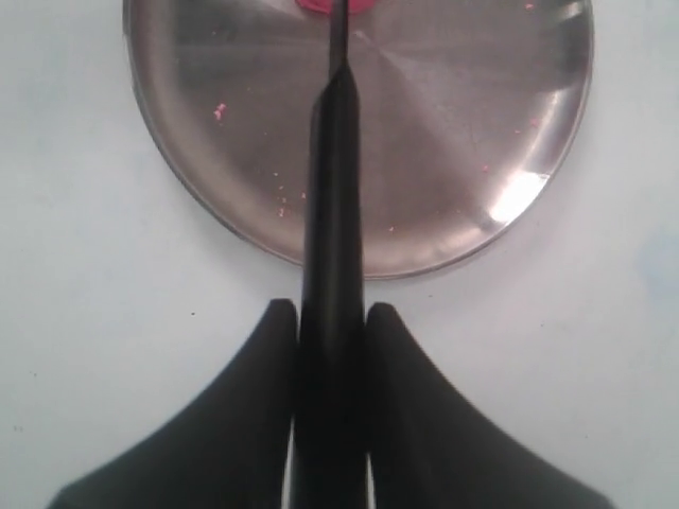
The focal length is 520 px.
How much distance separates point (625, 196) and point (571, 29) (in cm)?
11.9

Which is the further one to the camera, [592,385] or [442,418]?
[592,385]

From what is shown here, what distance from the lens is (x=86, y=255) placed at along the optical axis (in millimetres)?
281

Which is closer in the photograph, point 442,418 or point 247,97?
point 442,418

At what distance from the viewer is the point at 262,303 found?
0.303 m

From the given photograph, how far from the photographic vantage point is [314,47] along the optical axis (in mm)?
306

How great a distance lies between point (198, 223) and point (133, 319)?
2.47 inches

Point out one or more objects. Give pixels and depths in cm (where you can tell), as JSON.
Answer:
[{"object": "plate", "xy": [455, 127], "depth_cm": 32.2}, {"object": "dough", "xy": [311, 3]}, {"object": "knife", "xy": [331, 159]}]

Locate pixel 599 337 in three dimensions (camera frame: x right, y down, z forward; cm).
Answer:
(17.7, 7.2, 35.5)

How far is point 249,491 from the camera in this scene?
0.058m

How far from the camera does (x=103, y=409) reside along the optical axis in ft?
0.923

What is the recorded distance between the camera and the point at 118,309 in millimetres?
285

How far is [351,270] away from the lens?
4.57 inches

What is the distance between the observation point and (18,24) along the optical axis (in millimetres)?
278

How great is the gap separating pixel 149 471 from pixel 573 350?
343 mm

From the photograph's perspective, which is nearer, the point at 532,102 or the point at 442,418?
the point at 442,418

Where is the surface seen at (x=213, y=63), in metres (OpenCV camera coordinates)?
(-0.069, -0.093, 0.292)

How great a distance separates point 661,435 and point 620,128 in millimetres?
214
